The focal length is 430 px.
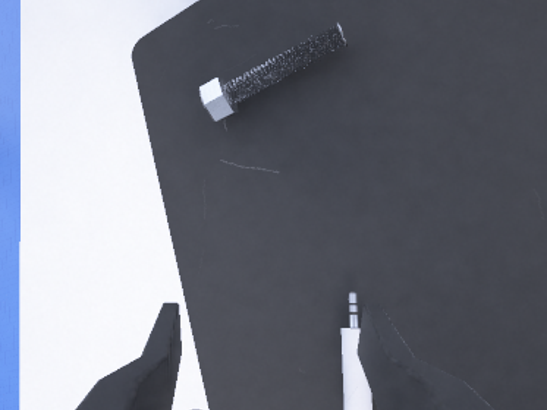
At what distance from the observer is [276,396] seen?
179 millimetres

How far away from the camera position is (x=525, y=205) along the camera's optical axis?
0.17 m

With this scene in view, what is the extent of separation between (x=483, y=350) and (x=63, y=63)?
29.6cm

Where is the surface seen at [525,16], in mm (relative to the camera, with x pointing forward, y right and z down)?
(187, 101, -76)

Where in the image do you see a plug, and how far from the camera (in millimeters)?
[354, 372], 162 millimeters

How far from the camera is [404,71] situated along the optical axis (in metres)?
0.20

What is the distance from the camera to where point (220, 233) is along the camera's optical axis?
209 millimetres

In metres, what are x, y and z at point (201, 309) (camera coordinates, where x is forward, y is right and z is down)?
(0.202, -0.035, 0.050)

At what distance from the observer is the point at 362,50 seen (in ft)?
0.69

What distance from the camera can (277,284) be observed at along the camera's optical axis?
19.2cm

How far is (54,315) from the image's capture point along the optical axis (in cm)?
23.3

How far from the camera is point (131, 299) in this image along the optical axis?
0.22 meters
